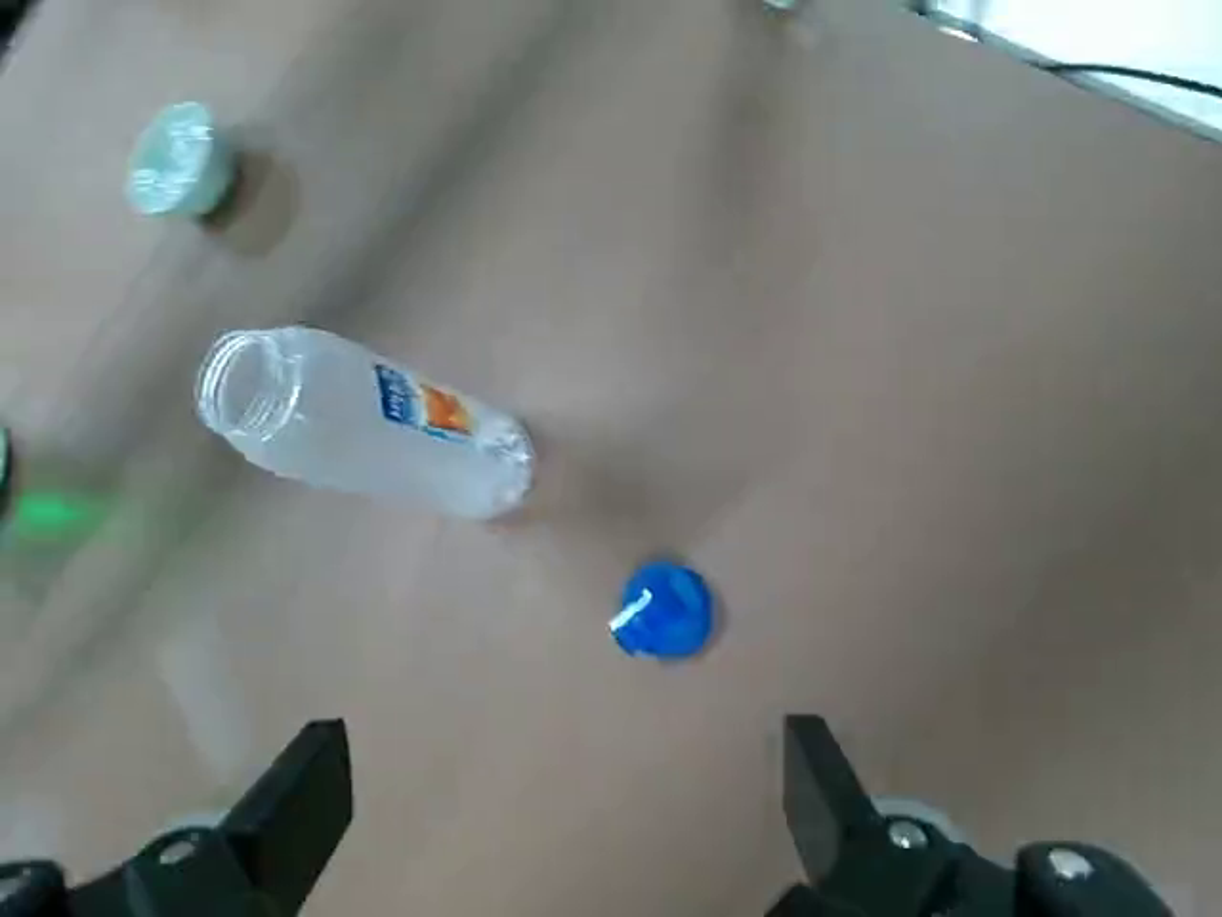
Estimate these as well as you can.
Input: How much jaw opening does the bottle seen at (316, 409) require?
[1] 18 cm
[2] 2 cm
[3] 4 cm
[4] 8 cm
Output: 4
